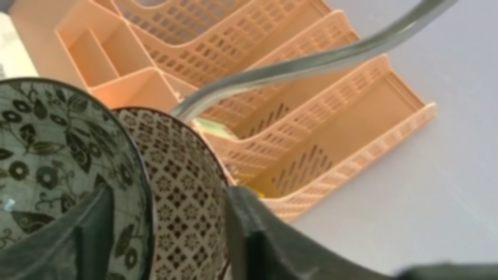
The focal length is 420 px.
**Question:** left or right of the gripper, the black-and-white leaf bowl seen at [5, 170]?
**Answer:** left

